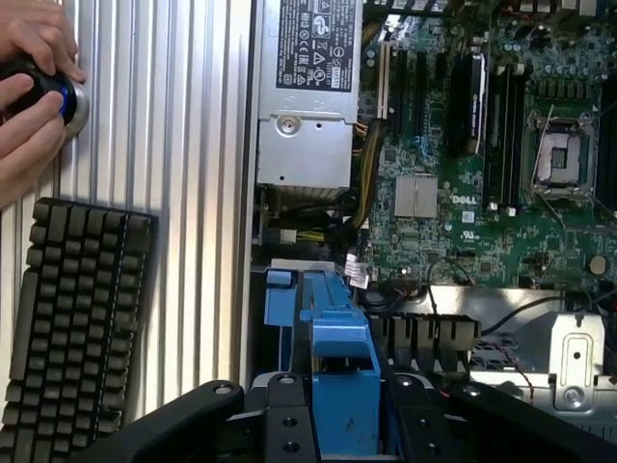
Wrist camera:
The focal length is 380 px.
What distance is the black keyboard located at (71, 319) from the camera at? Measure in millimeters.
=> 390 millimeters.
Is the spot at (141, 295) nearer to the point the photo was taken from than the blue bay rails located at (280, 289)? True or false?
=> False.
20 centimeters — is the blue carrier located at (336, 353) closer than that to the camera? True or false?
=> True.
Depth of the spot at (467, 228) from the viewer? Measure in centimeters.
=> 40.8 centimeters.
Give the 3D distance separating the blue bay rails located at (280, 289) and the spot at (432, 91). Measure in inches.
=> 11.0 inches.
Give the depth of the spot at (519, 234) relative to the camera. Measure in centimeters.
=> 40.9 centimeters.
